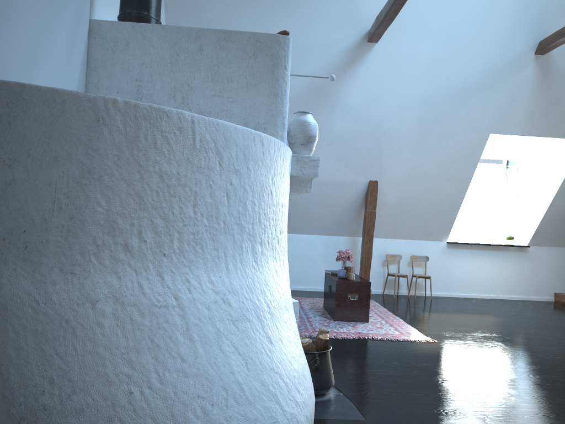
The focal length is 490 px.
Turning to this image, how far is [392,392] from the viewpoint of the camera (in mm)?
3500

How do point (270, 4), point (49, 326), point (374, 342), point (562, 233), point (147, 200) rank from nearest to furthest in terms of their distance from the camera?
point (49, 326) < point (147, 200) < point (374, 342) < point (270, 4) < point (562, 233)

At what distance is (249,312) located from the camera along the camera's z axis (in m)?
2.01

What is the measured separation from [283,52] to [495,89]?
4740mm

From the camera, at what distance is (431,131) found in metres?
7.07

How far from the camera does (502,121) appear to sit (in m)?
6.97

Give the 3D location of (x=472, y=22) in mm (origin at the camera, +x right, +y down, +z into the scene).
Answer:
(2358, -2351, 6069)

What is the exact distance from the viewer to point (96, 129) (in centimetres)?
167

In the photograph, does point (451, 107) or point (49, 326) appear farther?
point (451, 107)

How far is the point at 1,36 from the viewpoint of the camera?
1.90 meters

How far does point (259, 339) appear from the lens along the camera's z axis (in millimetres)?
1973

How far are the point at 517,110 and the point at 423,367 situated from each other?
4394 millimetres

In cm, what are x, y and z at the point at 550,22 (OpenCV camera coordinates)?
(333, -235, 608)

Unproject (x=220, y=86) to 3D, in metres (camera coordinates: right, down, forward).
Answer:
(-0.37, -0.75, 2.91)

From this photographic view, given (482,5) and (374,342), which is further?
(482,5)

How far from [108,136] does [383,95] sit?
554 centimetres

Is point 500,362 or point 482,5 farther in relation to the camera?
point 482,5

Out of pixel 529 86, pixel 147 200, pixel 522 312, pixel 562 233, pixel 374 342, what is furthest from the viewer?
pixel 562 233

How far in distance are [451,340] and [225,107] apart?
3.69m

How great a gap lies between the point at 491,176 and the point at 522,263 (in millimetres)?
6168

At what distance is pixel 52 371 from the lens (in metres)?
1.50

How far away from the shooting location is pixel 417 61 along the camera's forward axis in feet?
20.9

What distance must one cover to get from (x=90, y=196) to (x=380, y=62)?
5.44m
